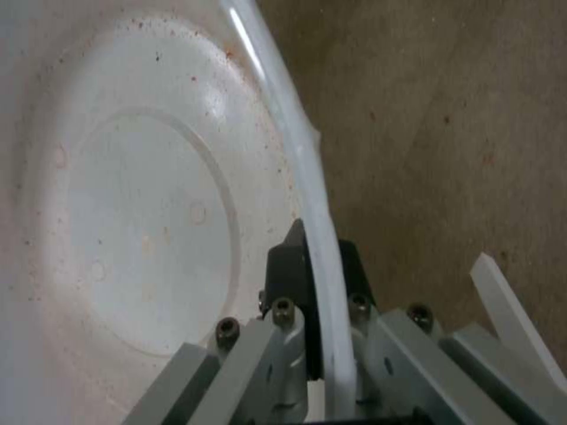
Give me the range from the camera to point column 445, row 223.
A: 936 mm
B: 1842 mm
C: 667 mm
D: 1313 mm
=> C
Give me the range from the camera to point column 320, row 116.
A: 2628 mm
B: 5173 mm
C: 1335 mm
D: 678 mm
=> D
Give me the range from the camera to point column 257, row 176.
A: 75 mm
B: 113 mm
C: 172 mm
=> C
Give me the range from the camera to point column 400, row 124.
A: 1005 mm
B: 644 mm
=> B
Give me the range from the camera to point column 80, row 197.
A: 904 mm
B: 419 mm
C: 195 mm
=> C
